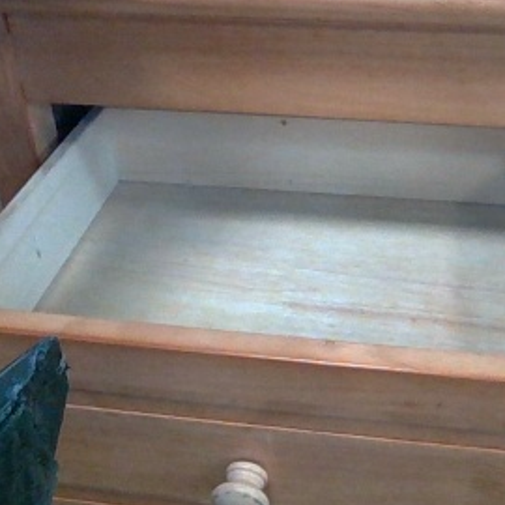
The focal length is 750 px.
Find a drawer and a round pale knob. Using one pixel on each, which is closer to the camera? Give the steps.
Drawer: at (369, 311), depth: about 47.1 cm
Round pale knob: at (242, 498), depth: about 31.5 cm
Depths: 31.5 < 47.1
Closer: round pale knob
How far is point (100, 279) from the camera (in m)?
0.49
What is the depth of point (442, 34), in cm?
42.0
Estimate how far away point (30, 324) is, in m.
0.31
